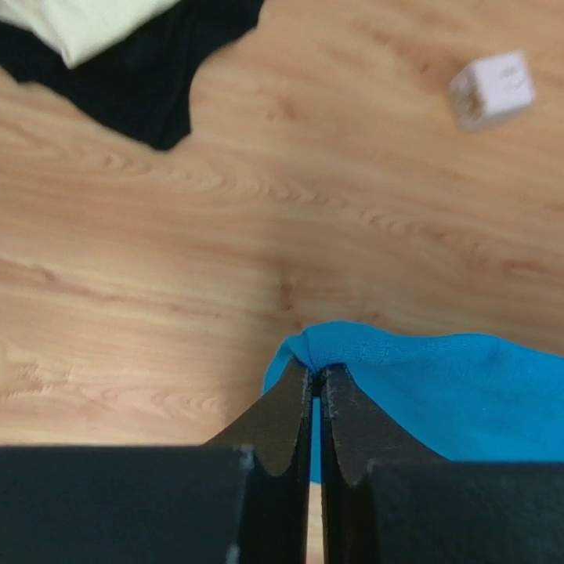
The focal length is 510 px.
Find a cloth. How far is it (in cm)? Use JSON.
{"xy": [127, 87], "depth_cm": 44.5}
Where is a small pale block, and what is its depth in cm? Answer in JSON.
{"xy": [492, 92], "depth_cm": 49.3}
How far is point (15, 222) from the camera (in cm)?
43.8
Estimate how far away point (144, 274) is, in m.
0.460
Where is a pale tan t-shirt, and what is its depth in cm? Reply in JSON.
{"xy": [81, 26], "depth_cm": 40.8}
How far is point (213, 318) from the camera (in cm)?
47.2
